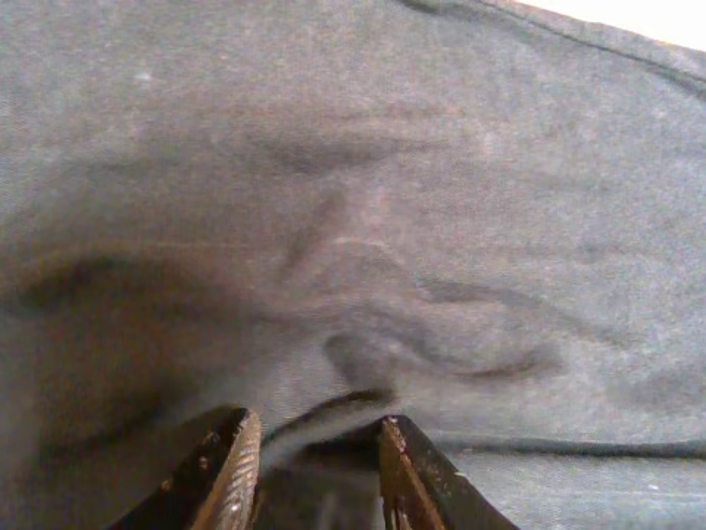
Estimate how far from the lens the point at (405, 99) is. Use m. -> 0.125m
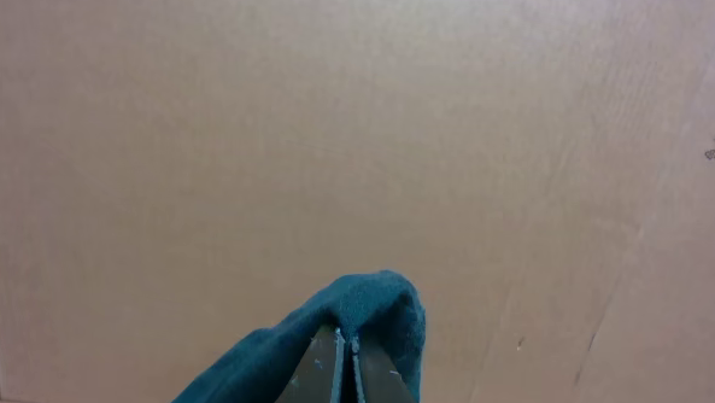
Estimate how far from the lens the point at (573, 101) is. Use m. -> 0.428m
